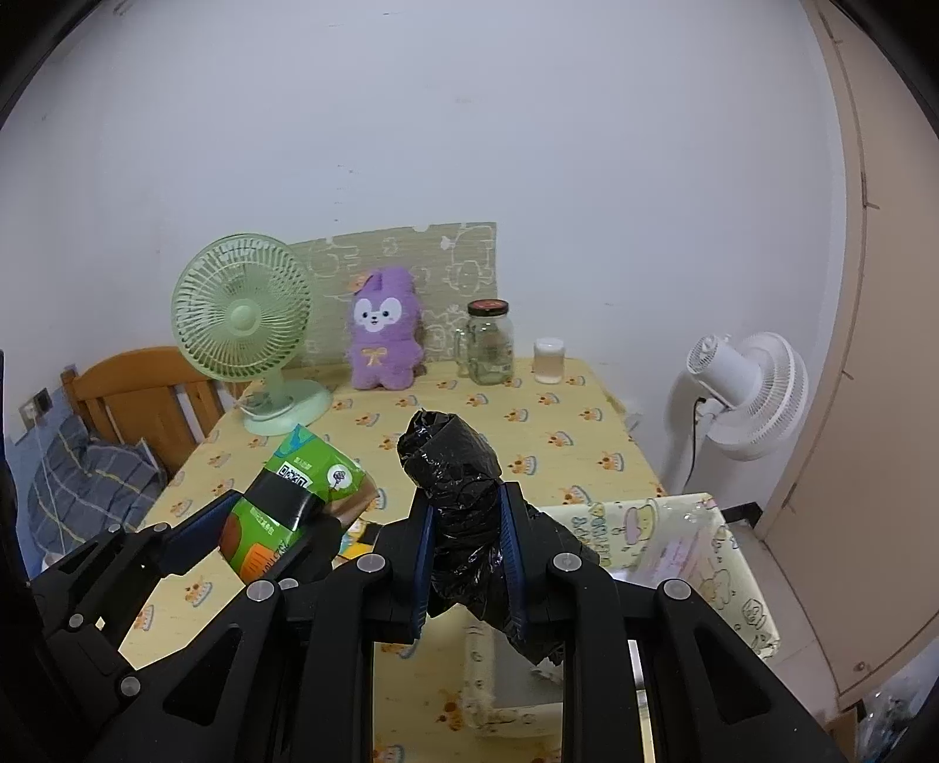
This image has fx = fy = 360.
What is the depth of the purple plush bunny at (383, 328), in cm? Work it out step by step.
Actual span: about 11.9 cm
Endpoints: (350, 328), (415, 328)
Span in the image = 415 - 350 = 65 px
Distance = focal length * actual span / span in the image = 360 * 11.9 / 65 = 65.9 cm
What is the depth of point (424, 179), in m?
0.571
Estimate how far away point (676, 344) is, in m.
0.734
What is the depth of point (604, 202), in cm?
58.9
